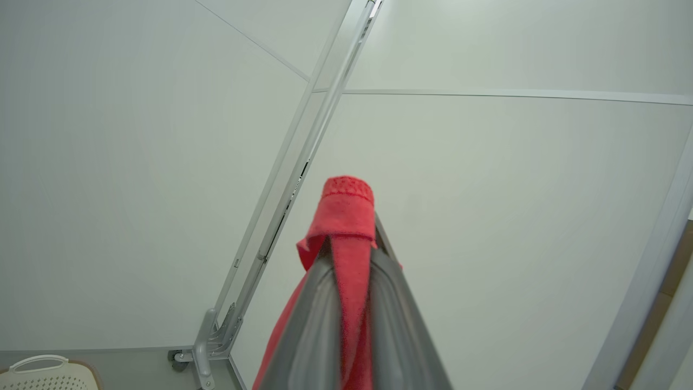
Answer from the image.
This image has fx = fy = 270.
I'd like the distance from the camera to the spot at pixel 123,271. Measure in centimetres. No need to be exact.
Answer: 67 cm
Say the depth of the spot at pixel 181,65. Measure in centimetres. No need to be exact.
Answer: 63 cm
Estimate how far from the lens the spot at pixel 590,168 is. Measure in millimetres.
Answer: 380 mm
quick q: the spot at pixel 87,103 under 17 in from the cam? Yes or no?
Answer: no
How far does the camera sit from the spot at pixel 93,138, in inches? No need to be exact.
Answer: 23 in
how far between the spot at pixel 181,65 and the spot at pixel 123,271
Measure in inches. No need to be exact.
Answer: 21 in
